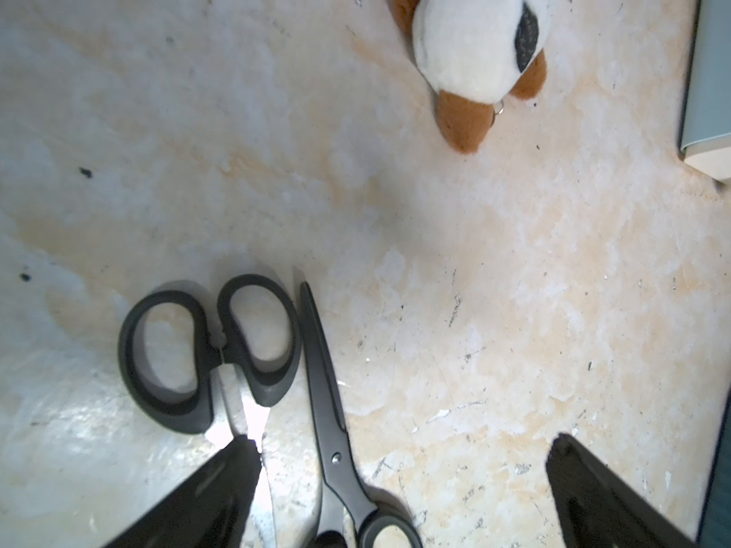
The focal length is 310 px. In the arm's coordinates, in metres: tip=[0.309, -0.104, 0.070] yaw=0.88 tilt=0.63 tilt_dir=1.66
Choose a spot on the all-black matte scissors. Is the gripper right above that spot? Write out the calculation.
All-black matte scissors: pixel (373, 516)
Where the gripper would land: (356, 384)
Error right in the picture ≈ 0.006 m
Error up in the picture ≈ -0.059 m
Picture right, in the arm's axes = (cos(yaw), sin(yaw)) = (cos(0.88), sin(0.88)) = (0.637, 0.771)
Picture up, in the arm's axes = (-sin(yaw), cos(yaw)) = (-0.771, 0.637)
Move = error right × picture right + error up × picture up = 0.006 × (0.637, 0.771) + (-0.059) × (-0.771, 0.637) = (0.049, -0.033) m
New position = tip + move = (0.309, -0.104) + (0.049, -0.033) = (0.358, -0.137) m
Length of the move = √(0.049² + (-0.033)²) = 0.059 m
Lined up (within 0.02 m)? 0.059 ≥ 0.02, so no
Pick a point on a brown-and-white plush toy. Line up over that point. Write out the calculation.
Brown-and-white plush toy: pixel (479, 55)
Where the gripper would land: (356, 384)
Error right in the picture ≈ 0.043 m
Error up in the picture ≈ 0.136 m
Picture right, in the arm's axes = (cos(yaw), sin(yaw)) = (cos(0.88), sin(0.88)) = (0.637, 0.771)
Picture up, in the arm's axes = (-sin(yaw), cos(yaw)) = (-0.771, 0.637)
Move = error right × picture right + error up × picture up = 0.043 × (0.637, 0.771) + 0.136 × (-0.771, 0.637) = (-0.077, 0.120) m
New position = tip + move = (0.309, -0.104) + (-0.077, 0.120) = (0.232, 0.016) m
Length of the move = √((-0.077)² + 0.120²) = 0.143 m
Lined up already (within 0.02 m)? 0.143 ≥ 0.02, so no
